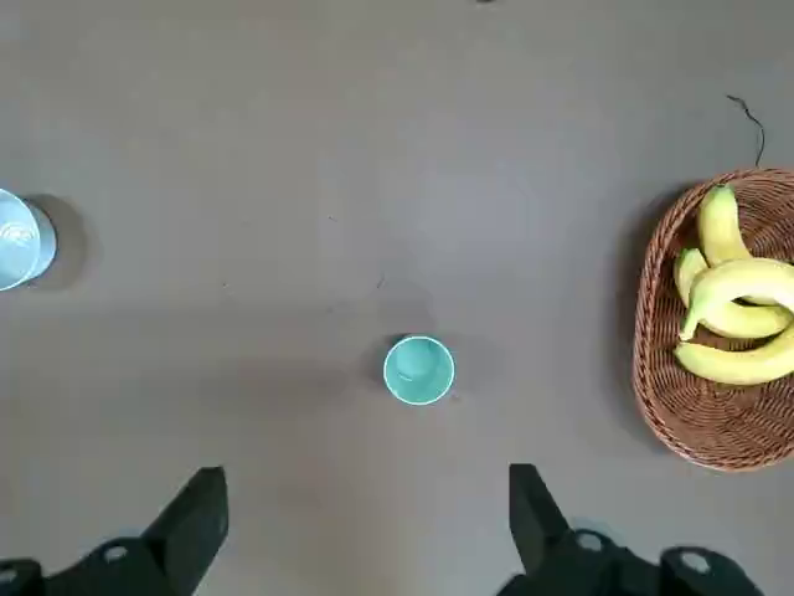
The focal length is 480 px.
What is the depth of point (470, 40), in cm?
57.7
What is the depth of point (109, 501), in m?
0.62
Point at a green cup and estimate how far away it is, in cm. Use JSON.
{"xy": [417, 365], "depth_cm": 60.0}
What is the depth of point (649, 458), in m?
0.62
